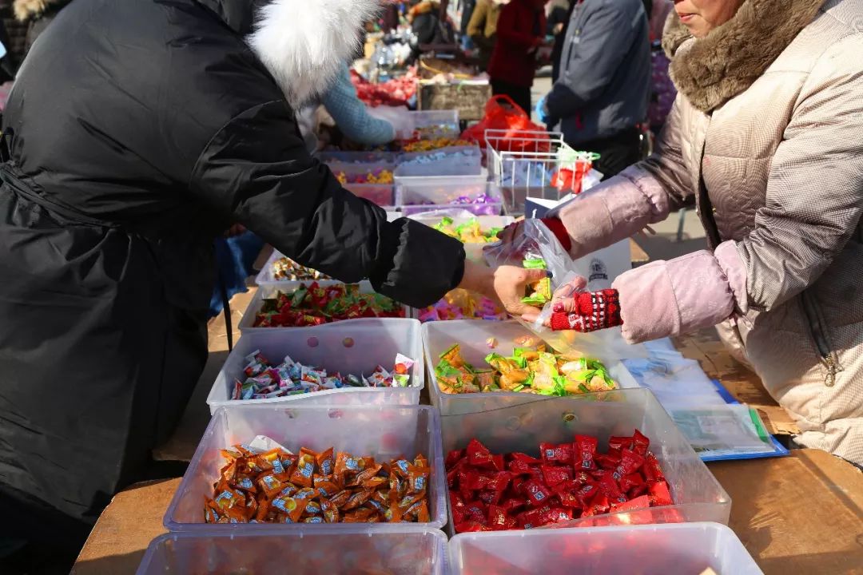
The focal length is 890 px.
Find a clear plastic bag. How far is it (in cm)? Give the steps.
Pixel: (559, 279)
Opposite edges: (518, 237), (611, 361)
Size in pixels = √((611 − 518)² + (361 − 237)²) = 155 px
Actual size ≈ 27.3 cm
Distance = focal length × actual size / size in pixels = 890 × 27.3 / 155 = 156.8 cm
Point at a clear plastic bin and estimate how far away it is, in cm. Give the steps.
Pixel: (602, 425)
Opposite edges: (442, 417), (729, 497)
Size in pixels = √((729 − 442)² + (497 − 417)²) = 298 px
Actual size ≈ 45.1 cm
Distance = focal length × actual size / size in pixels = 890 × 45.1 / 298 = 134.7 cm
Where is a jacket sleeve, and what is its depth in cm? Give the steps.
Pixel: (320, 212)
Opposite edges: (208, 144), (449, 289)
Size in pixels = √((449 − 208)² + (289 − 144)²) = 281 px
Actual size ≈ 41.0 cm
Distance = focal length × actual size / size in pixels = 890 × 41.0 / 281 = 129.9 cm
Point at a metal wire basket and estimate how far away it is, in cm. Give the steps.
Pixel: (534, 165)
Opposite edges: (487, 161), (588, 172)
Size in pixels = √((588 − 487)² + (172 − 161)²) = 102 px
Actual size ≈ 27.3 cm
Distance = focal length × actual size / size in pixels = 890 × 27.3 / 102 = 238.2 cm
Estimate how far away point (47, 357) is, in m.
1.332
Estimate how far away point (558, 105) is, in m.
3.011
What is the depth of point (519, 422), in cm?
135.3
